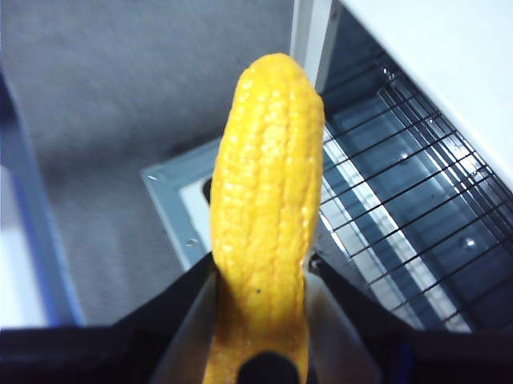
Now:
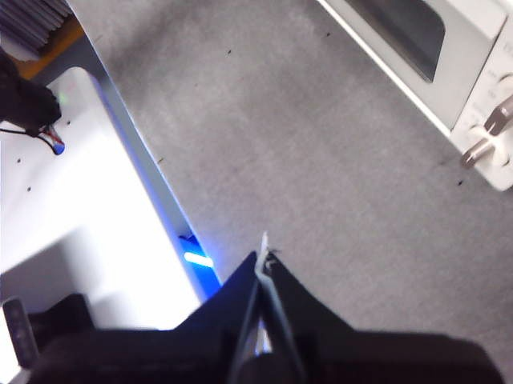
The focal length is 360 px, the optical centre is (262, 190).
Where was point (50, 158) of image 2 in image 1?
out of view
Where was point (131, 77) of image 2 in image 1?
[75, 198]
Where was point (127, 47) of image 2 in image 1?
[78, 157]
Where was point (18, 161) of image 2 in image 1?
out of view
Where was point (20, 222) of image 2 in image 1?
out of view
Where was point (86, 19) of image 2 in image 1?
[26, 105]
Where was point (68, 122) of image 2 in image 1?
out of view
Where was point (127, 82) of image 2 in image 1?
[69, 204]
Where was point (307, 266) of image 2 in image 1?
out of view
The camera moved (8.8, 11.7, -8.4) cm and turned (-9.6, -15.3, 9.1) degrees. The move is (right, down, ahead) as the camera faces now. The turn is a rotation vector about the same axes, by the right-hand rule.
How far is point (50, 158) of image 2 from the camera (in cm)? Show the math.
In image 1: out of view, so can't triangulate
Depth by eye ≈ 49.1 cm
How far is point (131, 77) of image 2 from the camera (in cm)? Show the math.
In image 1: (75, 198)
Lens distortion: small
Corrected for the turn = (75, 198) rotated by (9.6, 15.3, -9.1) degrees = (182, 159)
Shift in y = 159 − 77 = 82 px
Pixels from centre = 159 − 190 = -31 px
Depth = (focal length × move down − pixels from centre × move ahead) ÷ shift = (360 × 11.7 − (-31) × (-8.4)) ÷ 82 = (4212 − 260.4) ÷ 82 = 3951.6 ÷ 82 = 48.2 cm
